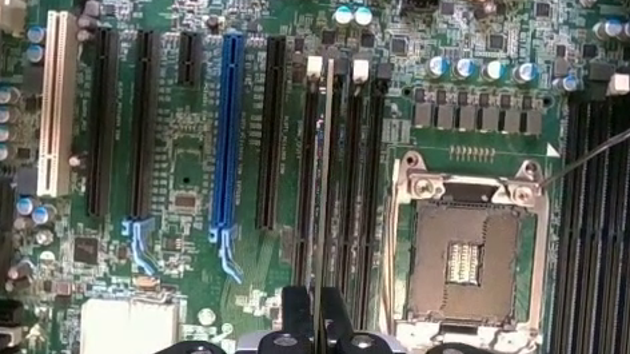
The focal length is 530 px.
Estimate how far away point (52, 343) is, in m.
0.26
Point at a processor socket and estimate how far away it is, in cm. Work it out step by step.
Pixel: (462, 262)
Edges: (460, 319), (468, 206)
Apparent span = √((468 - 460)² + (319 - 206)²) = 113 px
Real span ≈ 5.4 cm
Depth = focal length × real span / apparent span = 530 × 5.4 / 113 = 25.3 cm
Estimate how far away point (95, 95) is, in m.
0.25
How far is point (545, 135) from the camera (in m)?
0.25
